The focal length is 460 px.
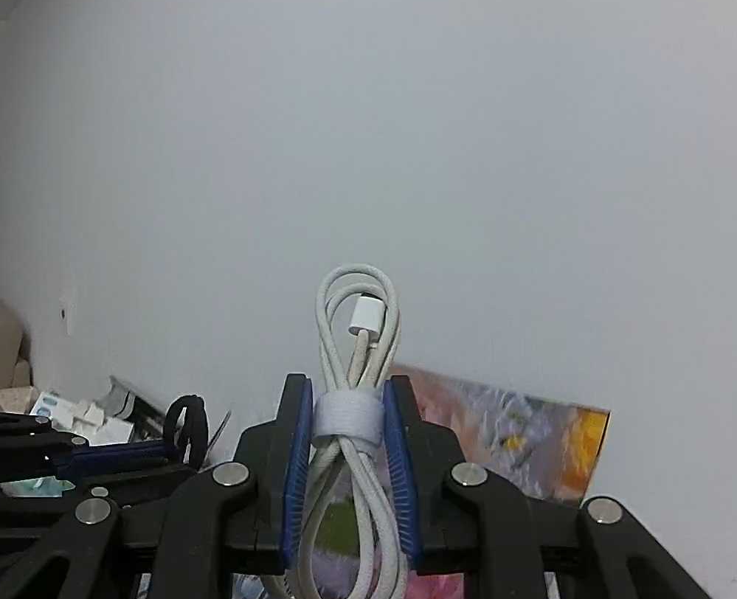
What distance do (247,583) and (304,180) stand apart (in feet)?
1.672

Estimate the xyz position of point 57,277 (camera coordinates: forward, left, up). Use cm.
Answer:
(99.7, 81.9, 4.6)

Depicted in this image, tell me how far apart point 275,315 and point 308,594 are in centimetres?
53.2

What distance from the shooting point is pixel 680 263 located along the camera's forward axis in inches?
14.34

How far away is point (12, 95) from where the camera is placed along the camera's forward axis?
1.424 m

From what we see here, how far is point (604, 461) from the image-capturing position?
40.2 centimetres

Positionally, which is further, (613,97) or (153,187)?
(153,187)

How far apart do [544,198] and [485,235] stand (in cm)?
7.5

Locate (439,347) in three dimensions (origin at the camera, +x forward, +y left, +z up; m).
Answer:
(0.492, -0.078, -0.053)

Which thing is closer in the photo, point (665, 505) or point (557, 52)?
point (665, 505)

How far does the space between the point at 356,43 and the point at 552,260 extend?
1.246 feet

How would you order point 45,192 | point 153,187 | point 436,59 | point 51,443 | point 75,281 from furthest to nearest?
point 45,192, point 75,281, point 153,187, point 436,59, point 51,443

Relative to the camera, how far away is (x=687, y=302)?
362 mm

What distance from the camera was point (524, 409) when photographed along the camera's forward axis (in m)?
0.422

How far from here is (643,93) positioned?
37.1 centimetres

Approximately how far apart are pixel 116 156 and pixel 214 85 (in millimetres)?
332

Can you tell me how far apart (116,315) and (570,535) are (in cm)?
93.7

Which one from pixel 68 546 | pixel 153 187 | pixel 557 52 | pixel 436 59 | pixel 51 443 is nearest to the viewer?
pixel 68 546

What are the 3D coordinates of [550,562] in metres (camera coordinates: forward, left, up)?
(0.066, -0.033, -0.047)

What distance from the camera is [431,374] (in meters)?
0.481

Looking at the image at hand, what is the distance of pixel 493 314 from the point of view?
0.463 meters

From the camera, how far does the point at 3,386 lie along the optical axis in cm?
101.2
